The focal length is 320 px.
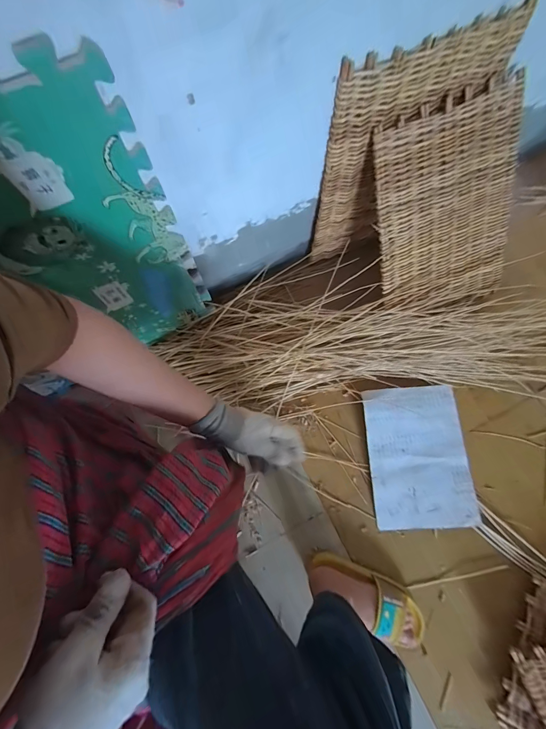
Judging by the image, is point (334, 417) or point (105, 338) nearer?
point (105, 338)

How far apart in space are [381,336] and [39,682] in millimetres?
710

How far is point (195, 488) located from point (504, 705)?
766 mm

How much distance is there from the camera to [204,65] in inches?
14.48

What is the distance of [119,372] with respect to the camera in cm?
37.9

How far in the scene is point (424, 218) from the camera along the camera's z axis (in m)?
0.649

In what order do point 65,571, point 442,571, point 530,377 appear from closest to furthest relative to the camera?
point 65,571 → point 442,571 → point 530,377

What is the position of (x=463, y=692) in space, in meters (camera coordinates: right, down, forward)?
(0.372, 0.639, 0.621)

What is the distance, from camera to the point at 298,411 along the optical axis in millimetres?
779

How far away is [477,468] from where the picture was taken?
0.739m

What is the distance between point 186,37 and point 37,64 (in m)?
0.151

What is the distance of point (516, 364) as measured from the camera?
2.535ft

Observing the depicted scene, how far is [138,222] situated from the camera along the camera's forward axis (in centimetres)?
51.2

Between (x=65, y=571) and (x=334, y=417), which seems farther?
(x=334, y=417)

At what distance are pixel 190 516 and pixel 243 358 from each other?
1.497 feet

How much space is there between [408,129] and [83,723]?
2.717 feet

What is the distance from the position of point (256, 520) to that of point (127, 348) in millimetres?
522

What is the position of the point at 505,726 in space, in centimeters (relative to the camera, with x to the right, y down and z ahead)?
(43.3, 67.5, 59.4)

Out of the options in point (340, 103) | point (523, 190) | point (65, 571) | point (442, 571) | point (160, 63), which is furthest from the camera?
point (523, 190)

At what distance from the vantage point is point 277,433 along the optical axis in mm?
475

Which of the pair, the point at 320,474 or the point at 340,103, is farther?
the point at 320,474

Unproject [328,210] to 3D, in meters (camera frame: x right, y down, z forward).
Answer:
(0.121, -0.337, 0.697)

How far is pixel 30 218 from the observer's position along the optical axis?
1.382 feet
